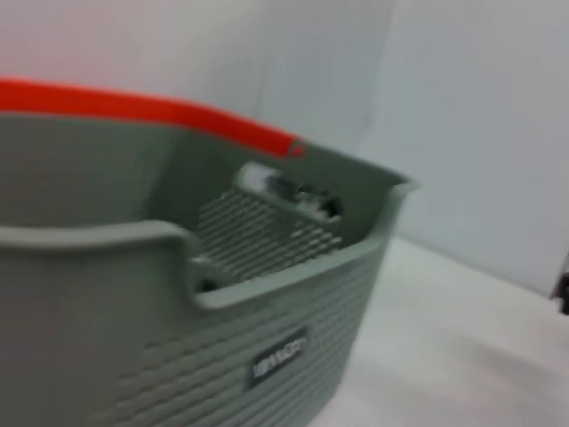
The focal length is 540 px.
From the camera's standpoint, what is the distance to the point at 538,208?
876 mm

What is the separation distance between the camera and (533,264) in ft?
2.917

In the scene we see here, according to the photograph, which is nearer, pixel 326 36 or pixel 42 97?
pixel 42 97

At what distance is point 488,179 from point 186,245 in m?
0.822

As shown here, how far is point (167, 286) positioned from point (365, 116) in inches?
34.11

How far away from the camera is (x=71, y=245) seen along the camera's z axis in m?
0.158

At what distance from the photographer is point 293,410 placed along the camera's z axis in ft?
1.155

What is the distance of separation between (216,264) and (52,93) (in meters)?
0.220

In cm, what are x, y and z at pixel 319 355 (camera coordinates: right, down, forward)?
(2.7, 9.1, 35.5)

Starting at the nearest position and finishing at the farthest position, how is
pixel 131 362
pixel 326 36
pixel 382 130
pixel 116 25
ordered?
pixel 131 362 → pixel 116 25 → pixel 326 36 → pixel 382 130

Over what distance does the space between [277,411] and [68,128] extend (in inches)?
10.71

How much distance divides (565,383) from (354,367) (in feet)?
0.861

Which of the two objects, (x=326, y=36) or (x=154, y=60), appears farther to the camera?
(x=326, y=36)

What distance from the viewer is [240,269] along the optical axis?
20.88 inches

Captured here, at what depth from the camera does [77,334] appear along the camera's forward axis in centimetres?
18.1

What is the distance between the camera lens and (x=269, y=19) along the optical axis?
65.4 centimetres

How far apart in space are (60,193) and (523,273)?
74.5 centimetres

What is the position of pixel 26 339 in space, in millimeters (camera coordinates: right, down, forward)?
(-80, 39, 173)

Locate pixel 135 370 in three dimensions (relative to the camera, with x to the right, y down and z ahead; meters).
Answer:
(-0.055, 0.059, 0.208)

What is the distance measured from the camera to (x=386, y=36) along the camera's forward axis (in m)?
0.976

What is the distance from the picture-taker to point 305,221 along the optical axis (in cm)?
49.0

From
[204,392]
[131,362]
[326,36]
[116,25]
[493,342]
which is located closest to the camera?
[131,362]

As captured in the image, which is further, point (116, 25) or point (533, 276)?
point (533, 276)
